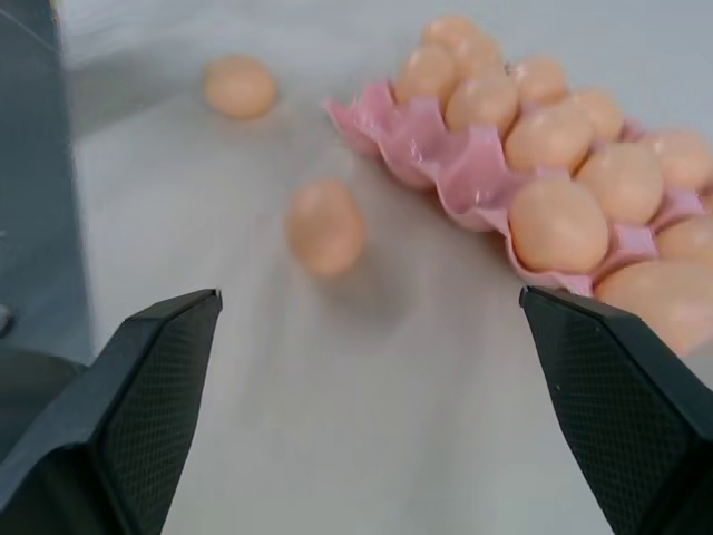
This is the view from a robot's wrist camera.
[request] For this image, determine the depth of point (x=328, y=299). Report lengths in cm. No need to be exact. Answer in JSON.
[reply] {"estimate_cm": 22}
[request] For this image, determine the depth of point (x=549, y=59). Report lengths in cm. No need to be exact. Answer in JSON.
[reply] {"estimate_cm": 28}
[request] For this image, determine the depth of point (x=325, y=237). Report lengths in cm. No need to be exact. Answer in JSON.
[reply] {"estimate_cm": 20}
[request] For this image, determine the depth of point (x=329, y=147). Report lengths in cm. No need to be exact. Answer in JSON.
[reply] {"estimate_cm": 30}
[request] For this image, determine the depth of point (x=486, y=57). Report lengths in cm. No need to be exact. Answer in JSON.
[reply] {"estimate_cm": 30}
